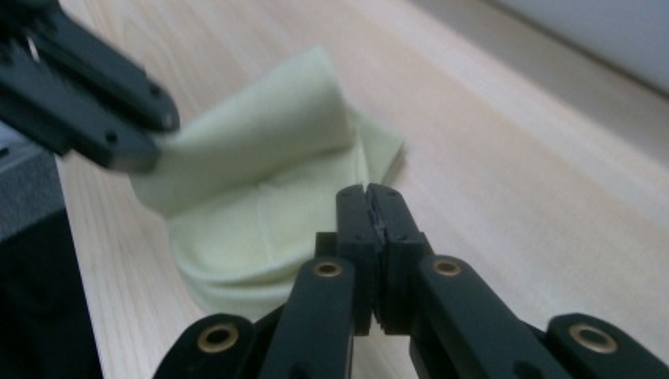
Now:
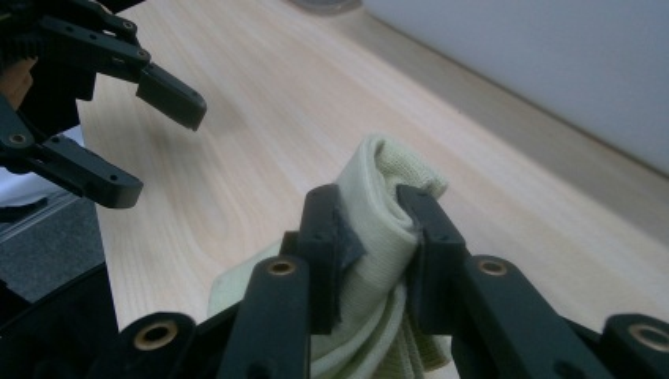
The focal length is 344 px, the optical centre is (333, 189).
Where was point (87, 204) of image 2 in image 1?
[51, 157]
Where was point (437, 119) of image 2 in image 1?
[434, 41]
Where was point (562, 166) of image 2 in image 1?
[564, 90]
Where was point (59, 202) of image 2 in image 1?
[22, 153]
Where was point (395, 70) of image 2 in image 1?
out of view
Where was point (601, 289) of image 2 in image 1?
[599, 209]
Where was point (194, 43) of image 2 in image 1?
out of view
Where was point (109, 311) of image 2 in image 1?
[73, 247]
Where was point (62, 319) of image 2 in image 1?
[20, 255]
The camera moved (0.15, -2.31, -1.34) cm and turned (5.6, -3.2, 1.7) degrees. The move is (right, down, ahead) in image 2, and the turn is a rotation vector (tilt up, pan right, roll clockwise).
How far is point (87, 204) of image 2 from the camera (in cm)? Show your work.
Match in image 1: (51, 157)
Lens distortion: small
With the camera's turn undone = (51, 157) rotated by (-5.6, 3.2, -1.7) degrees = (82, 199)
Shift in x = 82 - 87 = -5 px, too small to triangulate
Estimated depth ≈ 115.9 cm
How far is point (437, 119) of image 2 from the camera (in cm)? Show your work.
Match in image 1: (434, 41)
Lens distortion: small
With the camera's turn undone = (434, 41) rotated by (-5.6, 3.2, -1.7) degrees = (447, 74)
Shift in y = 74 - 119 = -45 px
Pixels from centre = 74 - 189 = -115 px
Depth = (focal length * move down - pixels from centre * move ahead) / shift = (344 * (-2.31) - (-115) * (-1.34)) / (-45) = (-794.64 - 154.1) / (-45) = -948.74 / (-45) = 21.1 cm
